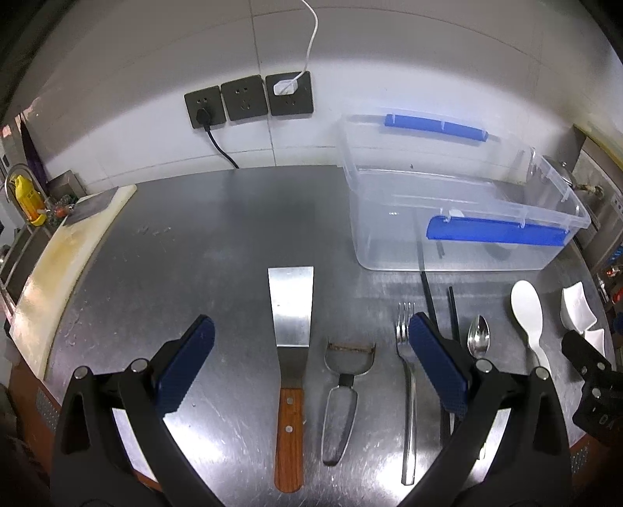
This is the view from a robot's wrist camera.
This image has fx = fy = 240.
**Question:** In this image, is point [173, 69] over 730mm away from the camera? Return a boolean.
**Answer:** false

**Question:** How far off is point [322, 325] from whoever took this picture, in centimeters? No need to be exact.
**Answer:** 26cm

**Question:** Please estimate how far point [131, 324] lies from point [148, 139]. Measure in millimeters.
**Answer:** 464mm

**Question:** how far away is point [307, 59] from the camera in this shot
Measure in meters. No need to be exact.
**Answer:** 0.32m

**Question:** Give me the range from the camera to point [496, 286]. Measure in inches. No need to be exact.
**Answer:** 10in

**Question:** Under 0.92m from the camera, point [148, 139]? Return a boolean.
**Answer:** true

